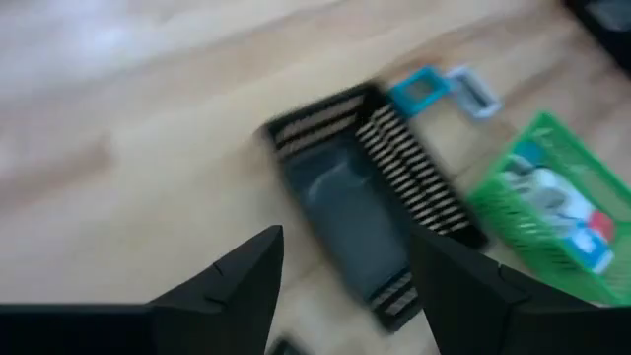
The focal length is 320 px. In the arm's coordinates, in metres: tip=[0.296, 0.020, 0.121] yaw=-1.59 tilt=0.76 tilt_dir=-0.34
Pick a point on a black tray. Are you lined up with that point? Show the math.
Black tray: pixel (365, 198)
Spot straight below the gripper: (280, 271)
Offset right in the image: about 0.071 m
Offset up in the image: about 0.061 m
Image right, in the arm's axes = (cos(yaw), sin(yaw)) = (cos(-1.59), sin(-1.59)) = (-0.019, -1.000)
Image up, in the arm's axes = (-sin(yaw), cos(yaw)) = (1.000, -0.019)
Move = offset right * image right + offset up * image up = 0.071 * (-0.019, -1.000) + 0.061 * (1.000, -0.019) = (0.060, -0.072) m
New position = tip + move = (0.296, 0.020) + (0.060, -0.072) = (0.356, -0.052) m
Distance to move = sqrt(0.060^2 + (-0.072)^2) = 0.094 m
Lined up (within 0.02 m)? 0.094 >= 0.02, so no
